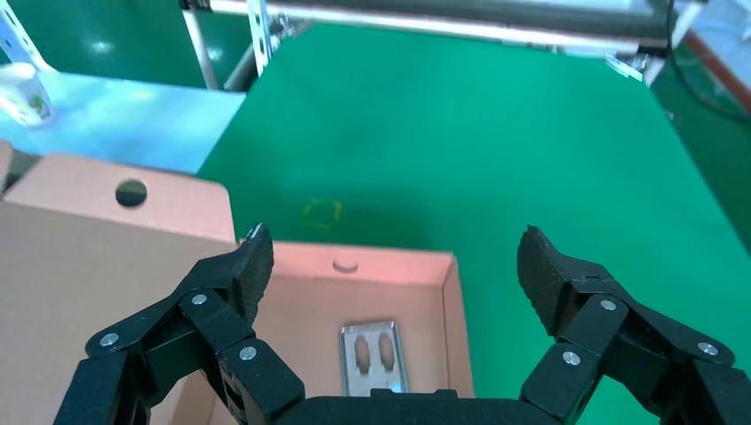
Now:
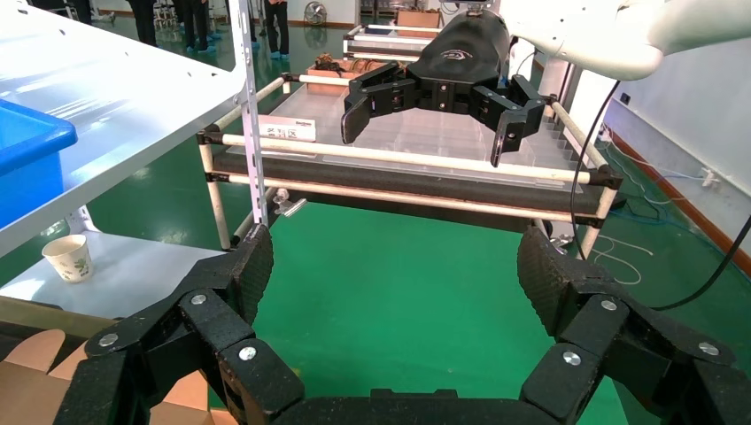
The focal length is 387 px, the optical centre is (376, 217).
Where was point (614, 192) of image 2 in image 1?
[700, 8]
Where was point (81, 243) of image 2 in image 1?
[29, 75]
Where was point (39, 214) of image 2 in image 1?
out of view
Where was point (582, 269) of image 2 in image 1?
on the gripper
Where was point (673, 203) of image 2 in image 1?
[702, 62]
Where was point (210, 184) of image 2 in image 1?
[186, 15]
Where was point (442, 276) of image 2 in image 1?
[503, 98]
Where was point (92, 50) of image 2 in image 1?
out of view
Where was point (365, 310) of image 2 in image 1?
[414, 135]
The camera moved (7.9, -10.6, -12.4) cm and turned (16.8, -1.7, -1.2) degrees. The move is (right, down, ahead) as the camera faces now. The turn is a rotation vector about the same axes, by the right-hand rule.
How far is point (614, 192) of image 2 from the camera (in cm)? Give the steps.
In image 1: (700, 8)
Lens distortion: small
Corrected for the turn = (700, 8) rotated by (-16.8, 1.7, 1.2) degrees = (688, 141)
Parallax in x = 688 - 614 = 74 px
Pixels from centre = 688 - 376 = 312 px
Depth = (focal length * move right - pixels from centre * move ahead) / parallax = (387 * 7.9 - 312 * (-12.4)) / 74 = (3057.3 - (-3868.8)) / 74 = 6926.1 / 74 = 93.6 cm
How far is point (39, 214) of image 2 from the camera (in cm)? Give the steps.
In image 1: out of view, so can't triangulate
Depth by eye: about 31.6 cm
